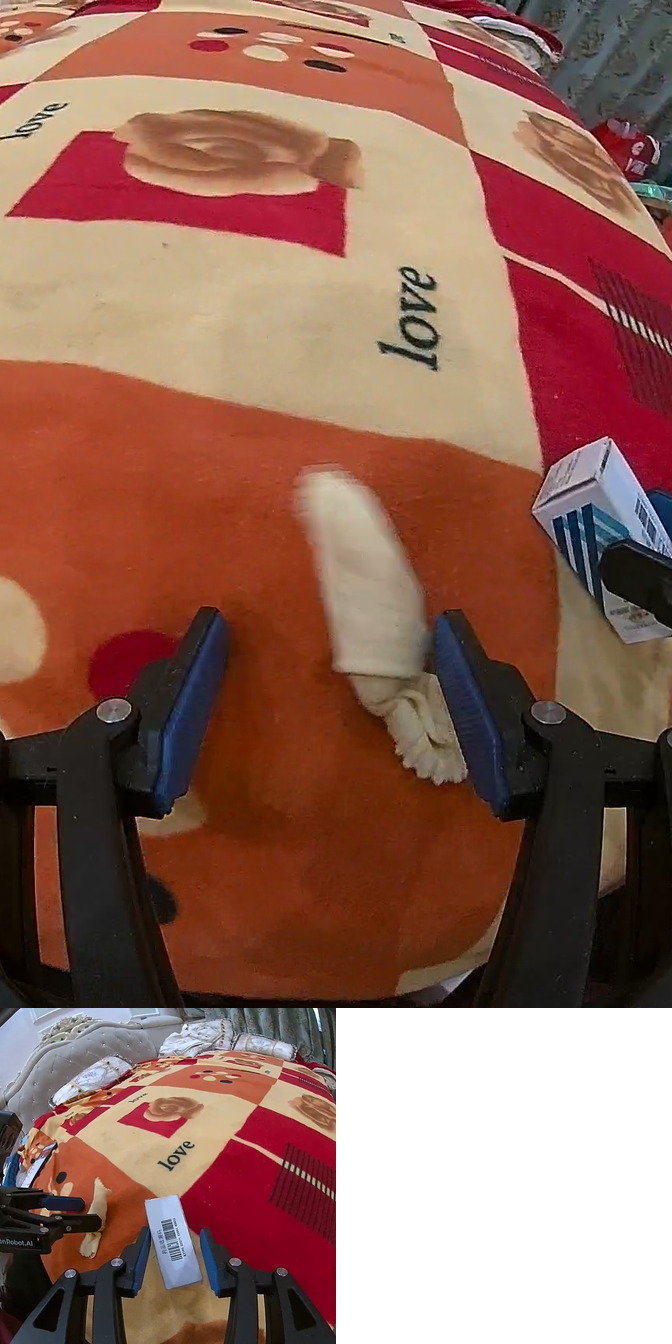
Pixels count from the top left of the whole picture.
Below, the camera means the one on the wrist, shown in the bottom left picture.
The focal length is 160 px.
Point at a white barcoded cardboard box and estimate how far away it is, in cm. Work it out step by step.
Location: (174, 1240)
Endpoints: (154, 1246), (190, 1236)
Size in pixels = sqrt((190 - 154)**2 + (1246 - 1236)**2) = 37 px
Real size ~ 2.5 cm
Distance from the camera = focal length * real size / size in pixels = 160 * 2.5 / 37 = 10.8 cm
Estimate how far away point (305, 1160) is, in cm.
15.8
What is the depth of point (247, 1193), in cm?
15.4
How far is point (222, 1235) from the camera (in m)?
0.138
